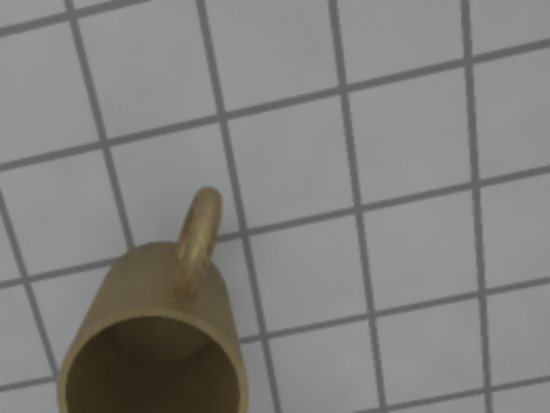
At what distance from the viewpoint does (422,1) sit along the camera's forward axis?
0.855 ft

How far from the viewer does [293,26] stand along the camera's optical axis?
25.3 centimetres

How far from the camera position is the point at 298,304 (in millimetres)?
275

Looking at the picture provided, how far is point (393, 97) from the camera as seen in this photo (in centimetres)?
26.6

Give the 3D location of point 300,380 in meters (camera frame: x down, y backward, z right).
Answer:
(0.094, -0.283, 0.013)

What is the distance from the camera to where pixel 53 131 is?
0.242 metres

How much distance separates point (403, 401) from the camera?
294mm

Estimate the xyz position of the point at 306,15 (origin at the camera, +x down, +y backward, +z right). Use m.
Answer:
(-0.082, -0.253, 0.012)

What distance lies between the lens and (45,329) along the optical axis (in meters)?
0.256

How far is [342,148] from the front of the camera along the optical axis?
266 millimetres
